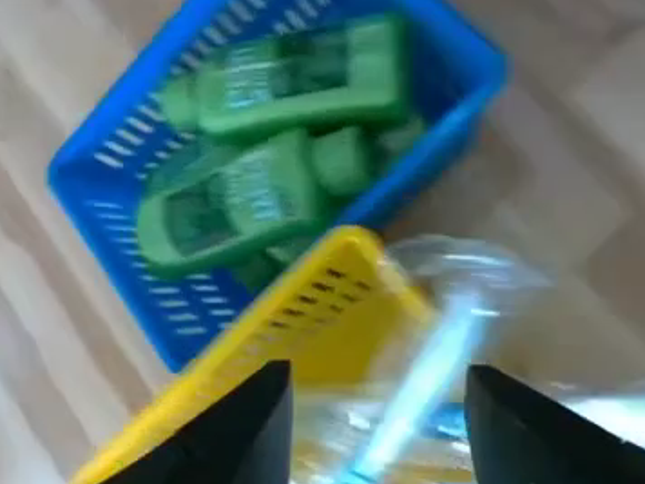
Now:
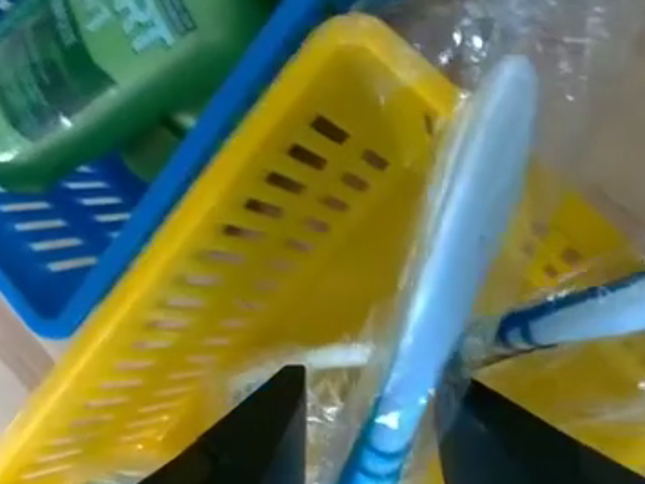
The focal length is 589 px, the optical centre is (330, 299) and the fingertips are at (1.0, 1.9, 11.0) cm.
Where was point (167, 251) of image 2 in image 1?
[237, 333]
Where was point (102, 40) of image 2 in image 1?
[236, 210]
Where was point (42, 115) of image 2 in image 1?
[193, 243]
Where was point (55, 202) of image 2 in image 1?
[182, 289]
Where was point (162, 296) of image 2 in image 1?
[229, 358]
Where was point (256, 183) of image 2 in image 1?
[291, 300]
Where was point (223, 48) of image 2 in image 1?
[305, 225]
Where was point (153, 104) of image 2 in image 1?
[256, 246]
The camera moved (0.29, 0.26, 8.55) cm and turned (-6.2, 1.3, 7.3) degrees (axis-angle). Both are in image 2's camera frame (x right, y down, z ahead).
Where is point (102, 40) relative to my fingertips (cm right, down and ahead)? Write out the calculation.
Same point in image 1: (236, 210)
Lens distortion: small
With the camera's turn undone = (236, 210) rotated by (6.2, -1.3, -7.3) degrees = (205, 157)
Parallax in y = 157 − 40 = 117 px
Pixels from centre = 157 − 299 = -142 px
Depth = (focal length × move down − pixels from centre × move ahead) ÷ parallax = (589 × 0.26 − (-142) × 8.55) ÷ 117 = (153.14 − (-1214.1)) ÷ 117 = 1367.24 ÷ 117 = 11.7 cm
Right of the camera = (x − centre x) × depth ÷ focal length = (102 − 330) × 11.7 ÷ 589 = -4.5 cm
Down from the camera = (y − centre y) × depth ÷ focal length = (40 − 299) × 11.7 ÷ 589 = -5.1 cm
From the fingertips = (right, down, depth) − fingertips = (-4.5, -5.1, 11.7) − (1.0, 1.9, 11.0) = (-5.5, -7.0, 0.7) cm
Between the fingers? no
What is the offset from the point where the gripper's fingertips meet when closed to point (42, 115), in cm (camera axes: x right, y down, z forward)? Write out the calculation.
Same point in image 1: (193, 243)
Lens distortion: small
With the camera's turn undone = (193, 243) rotated by (6.2, -1.3, -7.3) degrees = (166, 197)
Parallax in x = 166 − 42 = 124 px
Pixels from centre = 166 − 330 = -164 px
Depth = (focal length × move right − pixels from centre × move ahead) ÷ parallax = (589 × 0.29 − (-164) × 8.55) ÷ 124 = (170.81 − (-1402.2)) ÷ 124 = 1573.01 ÷ 124 = 12.7 cm
Right of the camera = (x − centre x) × depth ÷ focal length = (42 − 330) × 12.7 ÷ 589 = -6.2 cm
Down from the camera = (y − centre y) × depth ÷ focal length = (115 − 299) × 12.7 ÷ 589 = -4.0 cm
From the fingertips = (right, down, depth) − fingertips = (-6.2, -4.0, 12.7) − (1.0, 1.9, 11.0) = (-7.2, -5.9, 1.7) cm
Between the fingers? no
